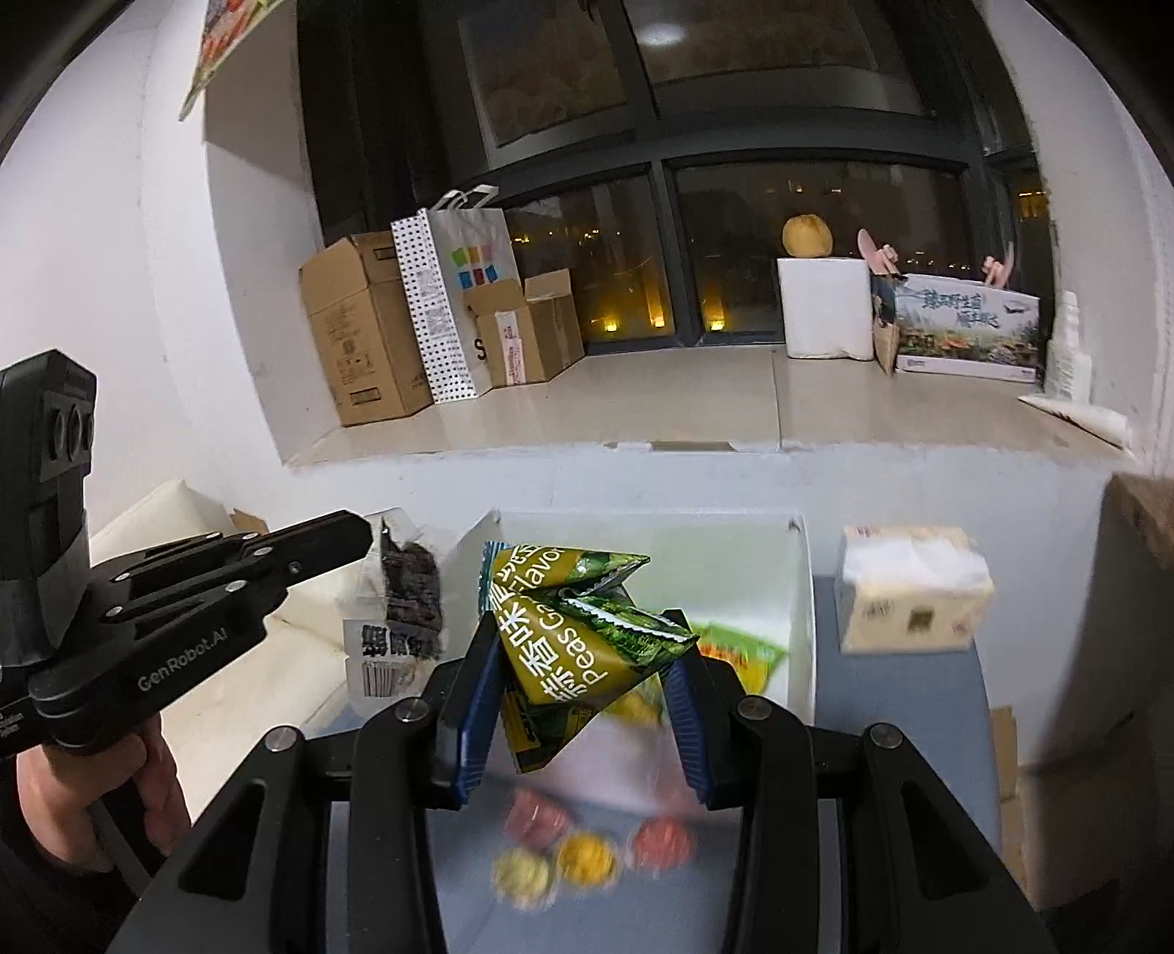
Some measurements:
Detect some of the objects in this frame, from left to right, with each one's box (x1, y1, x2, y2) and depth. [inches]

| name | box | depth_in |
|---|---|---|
| brown cardboard box | [299, 231, 432, 426] | 28.9 |
| white paper shopping bag | [393, 186, 518, 403] | 30.0 |
| white storage box | [440, 511, 815, 817] | 14.5 |
| brown cardboard box | [465, 269, 584, 387] | 31.7 |
| red wrapped candy | [504, 789, 573, 853] | 10.1 |
| red wrapped candy | [628, 818, 694, 873] | 9.1 |
| white box | [777, 258, 874, 360] | 24.5 |
| yellow round fruit | [781, 214, 833, 258] | 23.8 |
| tissue pack | [836, 526, 993, 653] | 11.0 |

